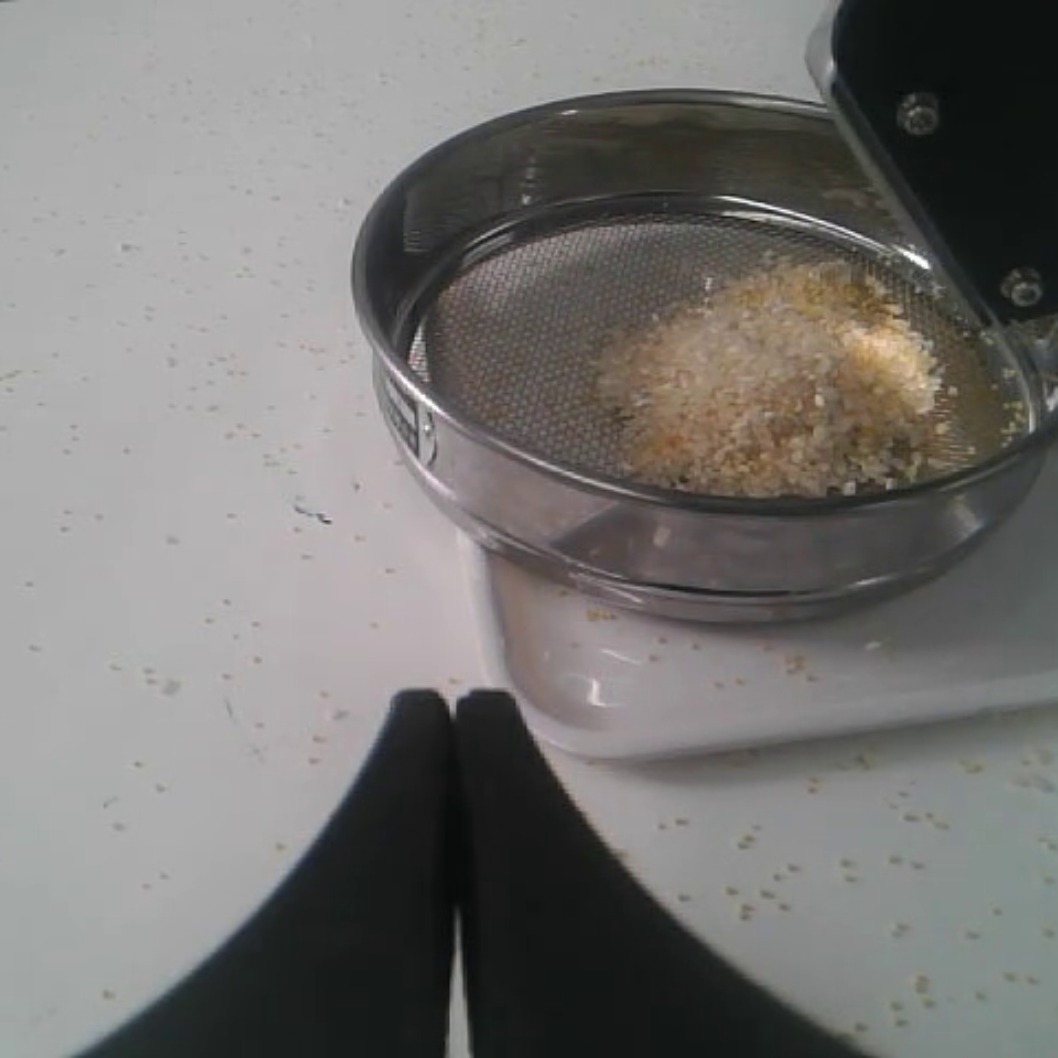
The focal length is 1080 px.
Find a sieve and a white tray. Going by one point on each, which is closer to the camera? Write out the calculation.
Sieve: at (574, 221), depth ≈ 39.8 cm
White tray: at (1034, 622), depth ≈ 28.4 cm
Comparison: 28.4 < 39.8
Closer: white tray
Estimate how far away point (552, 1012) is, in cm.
6.3
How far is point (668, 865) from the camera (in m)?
0.25
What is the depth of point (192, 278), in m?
0.42
